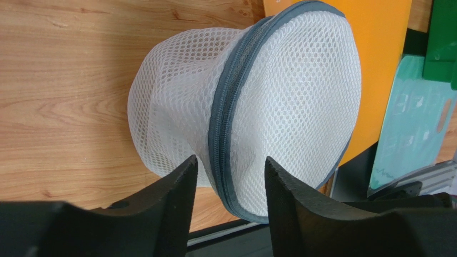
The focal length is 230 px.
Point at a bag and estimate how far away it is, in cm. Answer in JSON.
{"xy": [245, 95], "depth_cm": 13.0}
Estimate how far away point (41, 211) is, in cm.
3.3
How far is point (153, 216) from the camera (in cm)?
6.6
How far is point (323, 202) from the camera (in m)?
0.078
